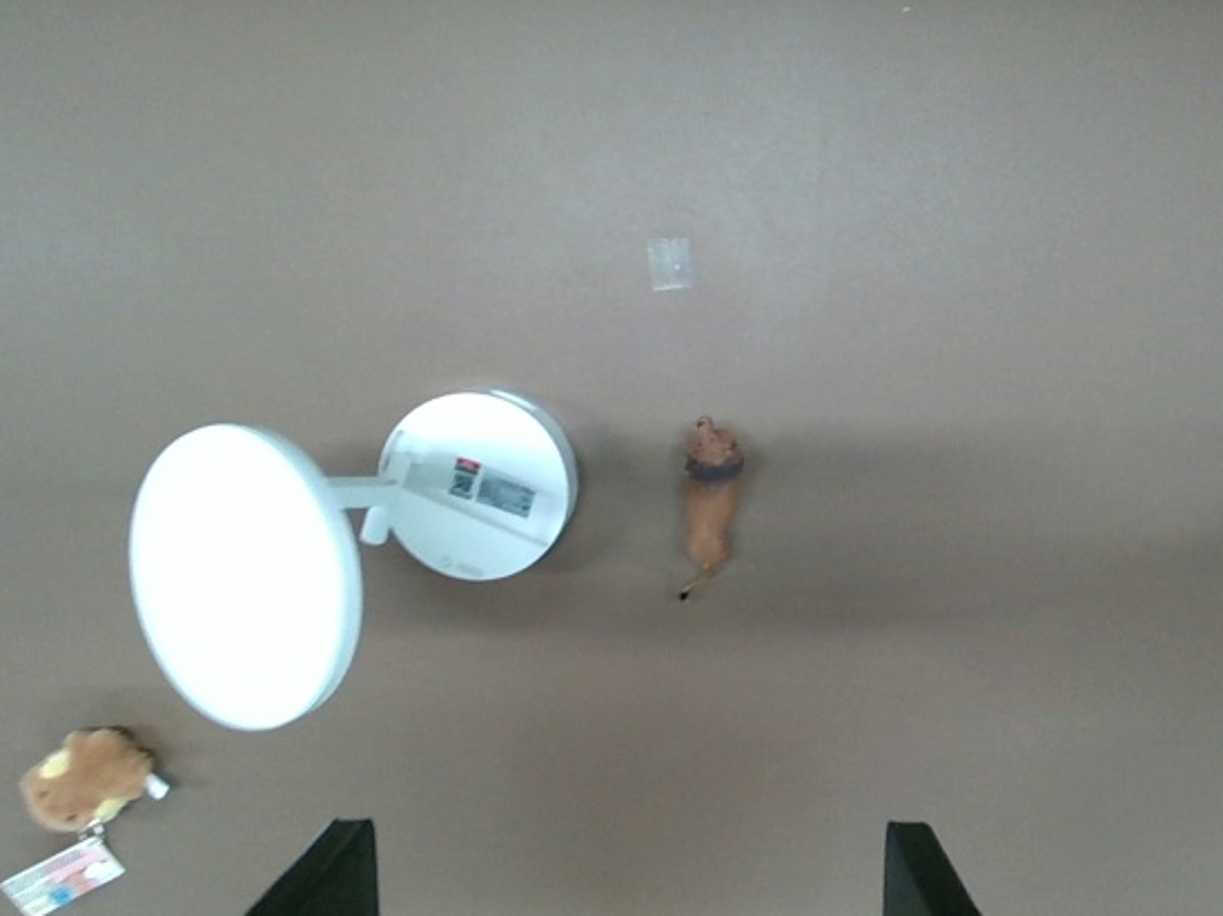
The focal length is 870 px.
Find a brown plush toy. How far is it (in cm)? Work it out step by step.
Pixel: (94, 774)
Edge pixels: (69, 736), (108, 821)
Apparent size = √((108 - 69)² + (821 - 736)²) = 94 px
Real size ≈ 6.6 cm
Depth = focal length × real size / apparent size = 870 × 6.6 / 94 = 61.1 cm
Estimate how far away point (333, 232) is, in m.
0.53
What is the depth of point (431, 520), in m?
0.54
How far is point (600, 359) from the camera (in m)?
0.54
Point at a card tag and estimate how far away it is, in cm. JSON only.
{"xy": [81, 868], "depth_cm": 64.4}
